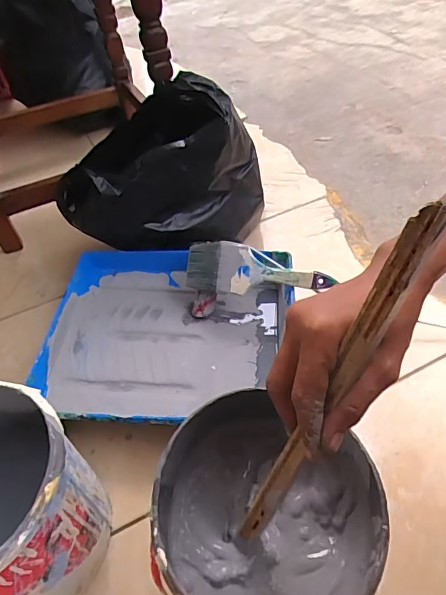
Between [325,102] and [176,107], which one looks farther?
[325,102]

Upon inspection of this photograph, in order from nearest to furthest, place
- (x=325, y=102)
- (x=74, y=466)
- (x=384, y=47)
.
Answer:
(x=74, y=466) < (x=325, y=102) < (x=384, y=47)

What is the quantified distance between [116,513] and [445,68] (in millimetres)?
1939

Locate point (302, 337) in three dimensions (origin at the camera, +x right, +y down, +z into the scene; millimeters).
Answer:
(47, 23, 255)

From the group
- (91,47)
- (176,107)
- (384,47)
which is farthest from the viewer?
(384,47)

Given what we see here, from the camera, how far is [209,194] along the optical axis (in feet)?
2.20

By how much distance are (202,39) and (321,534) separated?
2.26m

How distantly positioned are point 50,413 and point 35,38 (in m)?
0.97

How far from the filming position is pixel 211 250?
2.056ft

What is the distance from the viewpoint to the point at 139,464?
1.796ft

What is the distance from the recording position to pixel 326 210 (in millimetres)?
876

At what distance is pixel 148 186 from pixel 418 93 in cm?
135.4

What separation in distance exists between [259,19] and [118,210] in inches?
84.45

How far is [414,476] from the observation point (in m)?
0.52

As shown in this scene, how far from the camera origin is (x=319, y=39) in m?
2.04

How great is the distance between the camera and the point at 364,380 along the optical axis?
0.26 m

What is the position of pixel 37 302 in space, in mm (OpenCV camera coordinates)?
(-319, 9, 750)

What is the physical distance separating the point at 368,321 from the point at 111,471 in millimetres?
429

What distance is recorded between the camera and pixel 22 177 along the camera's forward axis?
106.7cm

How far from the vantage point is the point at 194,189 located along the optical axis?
2.140 ft

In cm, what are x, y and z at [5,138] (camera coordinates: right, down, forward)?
(-50.4, -36.9, 100.8)

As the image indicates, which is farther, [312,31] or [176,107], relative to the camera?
[312,31]

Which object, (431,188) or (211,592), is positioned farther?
(431,188)
